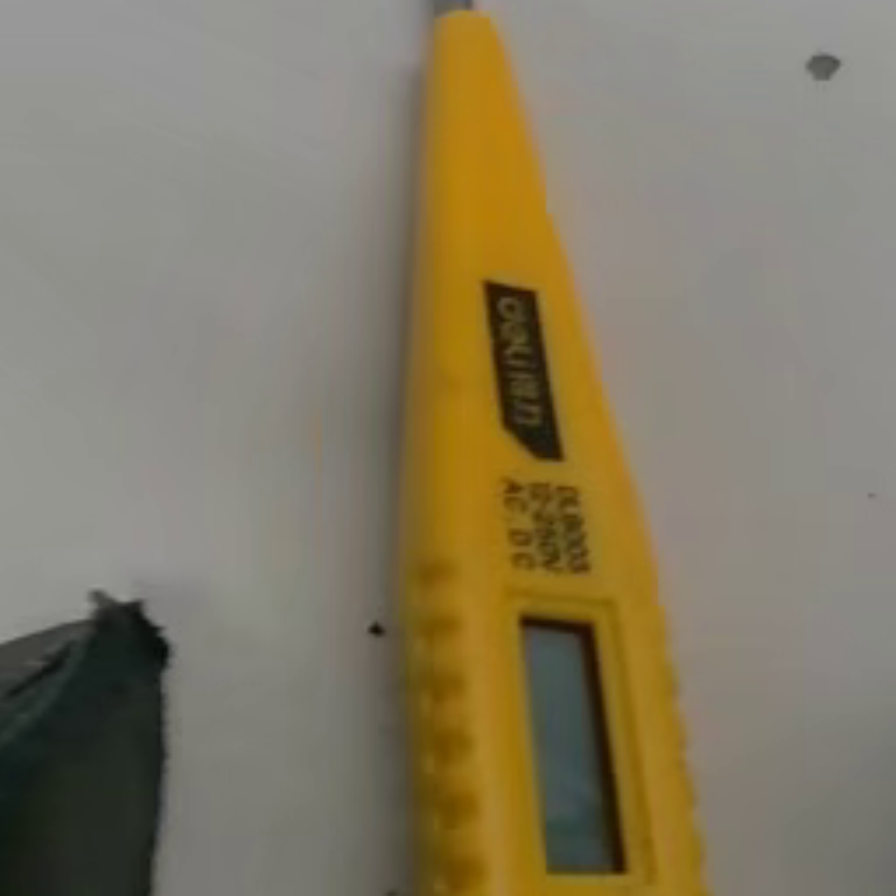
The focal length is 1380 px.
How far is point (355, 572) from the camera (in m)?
0.10
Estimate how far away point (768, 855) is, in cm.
9.6
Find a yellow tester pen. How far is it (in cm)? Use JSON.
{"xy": [530, 817], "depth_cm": 8.7}
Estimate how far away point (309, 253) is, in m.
0.12
